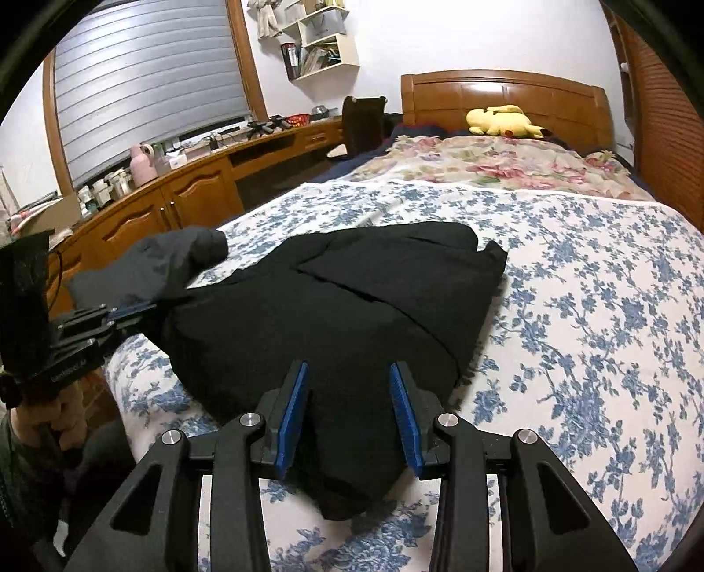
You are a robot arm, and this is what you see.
Q1. What's the spatial distance between the wooden desk located at (176,193) and the spot at (155,195)? No need to be exact.
A1. 10 centimeters.

Q2. Estimate the true distance between the spot at (523,432) and the spot at (274,525). No need to be exact.
A2. 17 centimeters.

Q3. Guess how far the wooden desk located at (176,193) is from the lens. No need to be exact.
A3. 97 centimeters.

Q4. Does the spot at (155,195) lie beyond 50 centimeters of the camera? Yes or no?
A4. Yes.

Q5. Give me the range from the camera to the spot at (274,525). No need to be exact.
A5. 13 centimeters.

